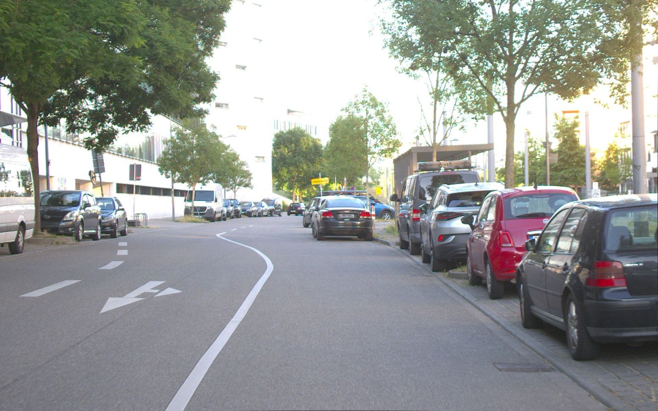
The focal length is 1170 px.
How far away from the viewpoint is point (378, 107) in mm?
60614

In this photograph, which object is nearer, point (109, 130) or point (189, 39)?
point (189, 39)

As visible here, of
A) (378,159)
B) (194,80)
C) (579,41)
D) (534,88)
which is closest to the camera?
(579,41)

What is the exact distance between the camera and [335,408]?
831 centimetres

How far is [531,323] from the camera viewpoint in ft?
41.6

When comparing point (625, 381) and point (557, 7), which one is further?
point (557, 7)

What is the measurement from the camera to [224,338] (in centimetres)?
1193

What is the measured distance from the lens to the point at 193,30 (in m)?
32.3

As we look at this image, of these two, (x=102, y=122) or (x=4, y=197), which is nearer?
(x=4, y=197)

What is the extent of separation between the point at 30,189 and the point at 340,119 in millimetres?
45020

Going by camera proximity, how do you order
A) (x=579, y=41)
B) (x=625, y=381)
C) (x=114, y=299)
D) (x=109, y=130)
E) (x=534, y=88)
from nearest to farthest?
(x=625, y=381), (x=114, y=299), (x=579, y=41), (x=534, y=88), (x=109, y=130)

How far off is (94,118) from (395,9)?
18157 mm

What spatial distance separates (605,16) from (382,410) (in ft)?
36.8

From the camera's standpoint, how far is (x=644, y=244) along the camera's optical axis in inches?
380

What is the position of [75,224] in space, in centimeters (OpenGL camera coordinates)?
(-740, -69, -3464)

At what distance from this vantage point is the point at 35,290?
17.1 meters

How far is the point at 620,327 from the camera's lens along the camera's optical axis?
9.55 m

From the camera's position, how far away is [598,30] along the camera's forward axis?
1805cm

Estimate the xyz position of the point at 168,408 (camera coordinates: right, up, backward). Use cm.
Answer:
(-109, -142, -811)

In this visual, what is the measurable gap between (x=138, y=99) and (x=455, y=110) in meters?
9.30

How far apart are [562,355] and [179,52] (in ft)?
70.5

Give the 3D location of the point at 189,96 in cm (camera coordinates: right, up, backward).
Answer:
(-387, 293, -3311)

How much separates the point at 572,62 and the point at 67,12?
8.50 metres
